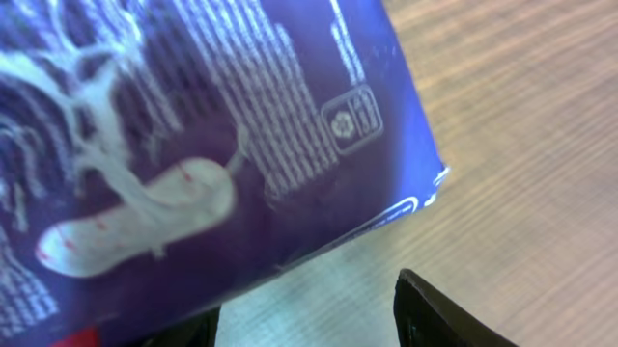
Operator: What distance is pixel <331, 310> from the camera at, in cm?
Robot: 13.6
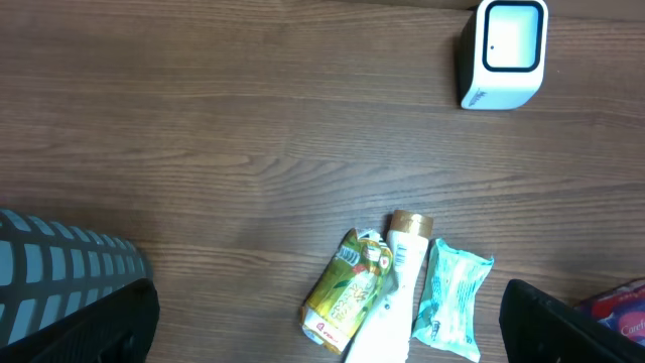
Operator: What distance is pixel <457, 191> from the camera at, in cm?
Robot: 43.6
